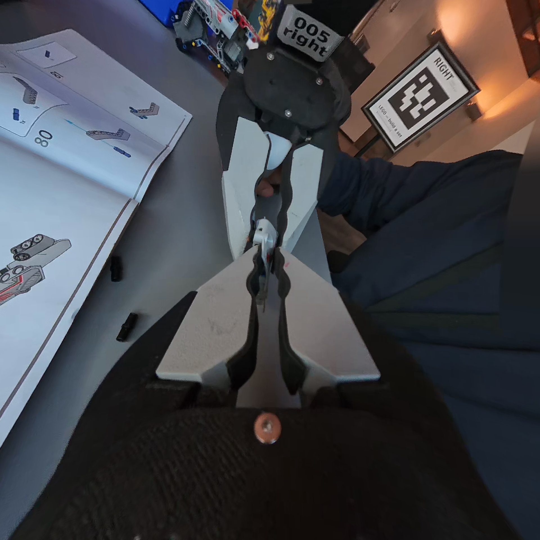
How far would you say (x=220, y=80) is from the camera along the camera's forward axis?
41.2 centimetres

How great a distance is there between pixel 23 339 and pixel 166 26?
521mm

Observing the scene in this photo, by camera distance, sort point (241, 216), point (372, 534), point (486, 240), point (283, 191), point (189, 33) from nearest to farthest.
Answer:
1. point (372, 534)
2. point (241, 216)
3. point (283, 191)
4. point (486, 240)
5. point (189, 33)

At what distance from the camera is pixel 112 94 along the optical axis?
0.721ft

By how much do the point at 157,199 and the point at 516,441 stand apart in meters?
0.323

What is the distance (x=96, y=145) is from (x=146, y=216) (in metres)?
0.055

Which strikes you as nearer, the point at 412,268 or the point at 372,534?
the point at 372,534

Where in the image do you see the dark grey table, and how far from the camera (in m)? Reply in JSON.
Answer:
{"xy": [181, 222], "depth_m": 0.195}

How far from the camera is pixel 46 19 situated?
8.48 inches

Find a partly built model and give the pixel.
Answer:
(213, 32)

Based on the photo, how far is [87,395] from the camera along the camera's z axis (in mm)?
108

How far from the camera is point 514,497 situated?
0.153 meters

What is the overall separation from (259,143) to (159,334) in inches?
5.55

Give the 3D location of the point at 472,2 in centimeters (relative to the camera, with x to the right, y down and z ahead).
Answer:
(319.4, -420.4, 356.6)

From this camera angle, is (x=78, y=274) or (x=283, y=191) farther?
(x=283, y=191)

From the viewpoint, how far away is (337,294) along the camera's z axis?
0.094 meters

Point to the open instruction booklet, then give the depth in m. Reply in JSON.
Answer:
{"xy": [58, 181], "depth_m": 0.133}

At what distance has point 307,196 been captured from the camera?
0.168 meters

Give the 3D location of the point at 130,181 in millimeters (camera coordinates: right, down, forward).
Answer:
(-103, -65, 168)

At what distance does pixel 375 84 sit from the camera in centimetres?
410.1
